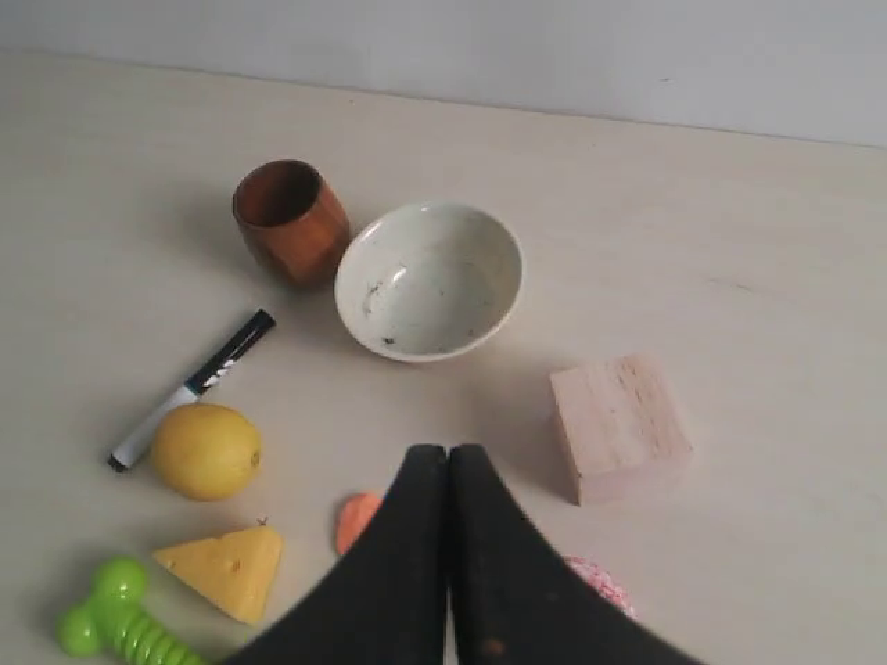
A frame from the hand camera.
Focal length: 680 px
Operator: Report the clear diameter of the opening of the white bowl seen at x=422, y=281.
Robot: 5 inches
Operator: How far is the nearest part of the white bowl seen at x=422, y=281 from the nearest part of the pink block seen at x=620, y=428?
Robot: 2 inches
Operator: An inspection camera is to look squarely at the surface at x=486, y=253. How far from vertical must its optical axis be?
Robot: 58 degrees
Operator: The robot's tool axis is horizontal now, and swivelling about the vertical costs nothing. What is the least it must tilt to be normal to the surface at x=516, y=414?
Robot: 90 degrees
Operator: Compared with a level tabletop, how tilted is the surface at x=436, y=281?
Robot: 9 degrees
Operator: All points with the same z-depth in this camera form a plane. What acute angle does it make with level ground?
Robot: 31 degrees
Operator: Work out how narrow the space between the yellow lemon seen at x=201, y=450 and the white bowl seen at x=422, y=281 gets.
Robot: 3 inches
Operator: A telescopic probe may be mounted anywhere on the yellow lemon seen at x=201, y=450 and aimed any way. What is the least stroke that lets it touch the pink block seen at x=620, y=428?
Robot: 7 inches
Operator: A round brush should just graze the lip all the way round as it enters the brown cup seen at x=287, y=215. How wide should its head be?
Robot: 2 inches
